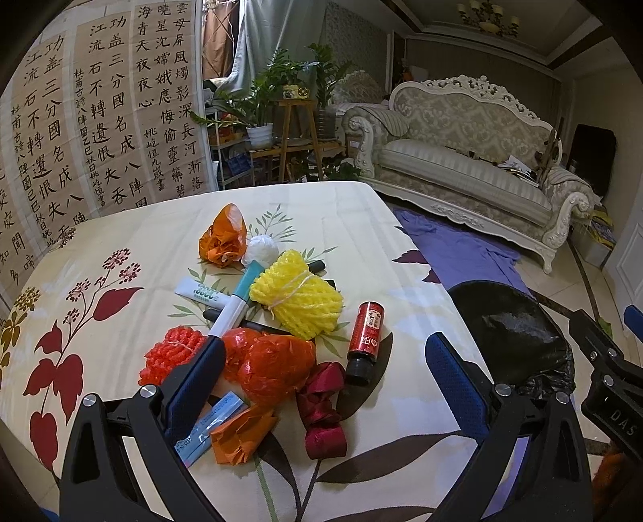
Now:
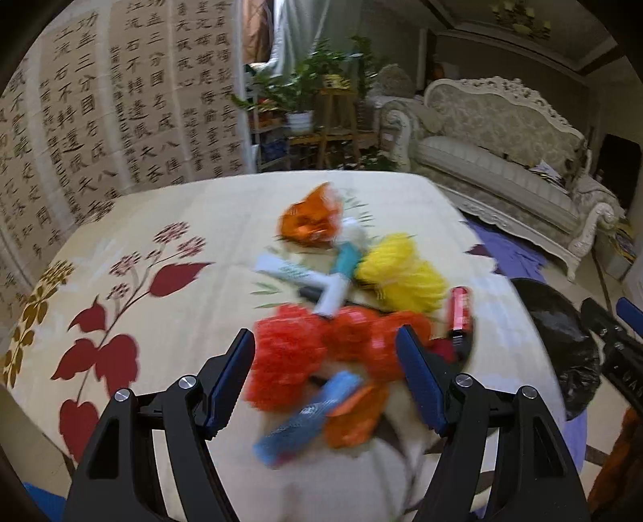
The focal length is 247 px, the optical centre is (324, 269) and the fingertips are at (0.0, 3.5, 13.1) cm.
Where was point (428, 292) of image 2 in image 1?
[316, 311]
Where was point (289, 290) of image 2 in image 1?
[199, 311]
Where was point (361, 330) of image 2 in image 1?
[240, 353]
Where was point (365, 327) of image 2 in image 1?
[244, 350]
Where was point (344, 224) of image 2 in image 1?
[253, 243]
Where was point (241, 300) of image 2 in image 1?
[160, 322]
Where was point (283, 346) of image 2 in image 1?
[161, 367]
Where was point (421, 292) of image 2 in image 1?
[308, 312]
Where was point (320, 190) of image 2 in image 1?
[226, 212]
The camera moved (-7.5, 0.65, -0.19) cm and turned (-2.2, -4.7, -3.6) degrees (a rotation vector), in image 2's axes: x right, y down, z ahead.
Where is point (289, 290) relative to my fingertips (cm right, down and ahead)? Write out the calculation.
Same point in image 1: (199, 311)
Lens distortion: too large to triangulate
Depth ≈ 23.9 cm
Right of the camera = (x − centre x) × depth ÷ focal length = (289 − 324) × 23.9 ÷ 247 = -3.4 cm
Down from the camera = (y − centre y) × depth ÷ focal length = (290 − 269) × 23.9 ÷ 247 = 2.0 cm
Offset = (right, down, depth) − fingertips = (-3.4, 2.0, 23.9) − (0.0, 3.5, 13.1) = (-3.4, -1.5, 10.8) cm
Between the fingers? no
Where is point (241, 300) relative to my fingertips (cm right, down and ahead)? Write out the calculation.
Same point in image 1: (160, 322)
Lens distortion: too large to triangulate
Depth ≈ 22.7 cm
Right of the camera ≈ -8.0 cm
Down from the camera ≈ 3.0 cm
Offset = (right, down, depth) − fingertips = (-8.0, 3.0, 22.7) − (0.0, 3.5, 13.1) = (-8.0, -0.5, 9.6) cm
Between the fingers? no
